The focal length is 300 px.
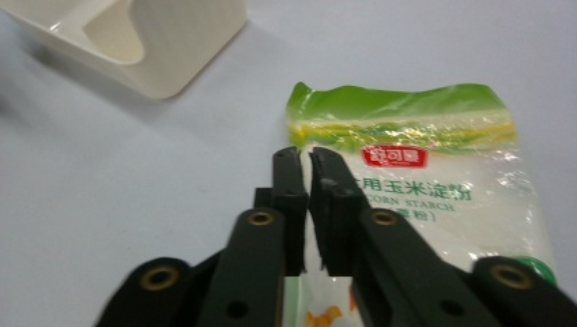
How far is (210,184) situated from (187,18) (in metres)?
0.123

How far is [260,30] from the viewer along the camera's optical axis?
0.285 meters

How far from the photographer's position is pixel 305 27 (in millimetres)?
277

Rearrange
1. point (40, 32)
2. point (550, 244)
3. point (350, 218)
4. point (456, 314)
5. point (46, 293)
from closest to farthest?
point (456, 314) → point (350, 218) → point (550, 244) → point (46, 293) → point (40, 32)

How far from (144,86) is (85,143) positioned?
73 mm

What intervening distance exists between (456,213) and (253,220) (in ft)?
0.447

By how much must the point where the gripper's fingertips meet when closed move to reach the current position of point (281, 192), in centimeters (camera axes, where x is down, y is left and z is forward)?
(0.1, 1.1, -3.2)

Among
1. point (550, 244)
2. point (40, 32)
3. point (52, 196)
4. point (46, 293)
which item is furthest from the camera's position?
point (40, 32)

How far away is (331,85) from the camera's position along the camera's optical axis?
0.235 metres

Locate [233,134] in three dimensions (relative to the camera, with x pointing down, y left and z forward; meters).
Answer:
(-0.022, 0.041, 0.225)

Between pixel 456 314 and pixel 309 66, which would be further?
pixel 309 66

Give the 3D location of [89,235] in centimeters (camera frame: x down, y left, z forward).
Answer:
(4.9, 13.6, 20.1)

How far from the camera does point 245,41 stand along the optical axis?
11.01 inches

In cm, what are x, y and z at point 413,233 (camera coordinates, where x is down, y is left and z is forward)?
(1.6, -2.9, 6.7)

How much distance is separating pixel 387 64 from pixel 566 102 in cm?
12.1

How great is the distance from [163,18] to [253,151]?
0.108m

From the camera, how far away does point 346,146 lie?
0.617 ft

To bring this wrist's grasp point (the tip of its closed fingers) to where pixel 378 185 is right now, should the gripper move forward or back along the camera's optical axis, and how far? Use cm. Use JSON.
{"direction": "forward", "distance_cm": 6.2}

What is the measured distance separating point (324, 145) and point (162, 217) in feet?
0.387

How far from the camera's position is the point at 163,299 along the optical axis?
52mm

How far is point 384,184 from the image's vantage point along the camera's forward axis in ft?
0.574

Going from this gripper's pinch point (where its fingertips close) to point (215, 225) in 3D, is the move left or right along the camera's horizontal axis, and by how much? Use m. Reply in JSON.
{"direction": "left", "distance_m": 0.055}

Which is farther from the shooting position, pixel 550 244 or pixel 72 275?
pixel 72 275

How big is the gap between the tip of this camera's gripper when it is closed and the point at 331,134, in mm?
86

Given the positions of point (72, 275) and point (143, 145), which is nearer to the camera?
point (72, 275)

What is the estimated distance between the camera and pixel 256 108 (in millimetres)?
235

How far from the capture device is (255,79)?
25.2 centimetres
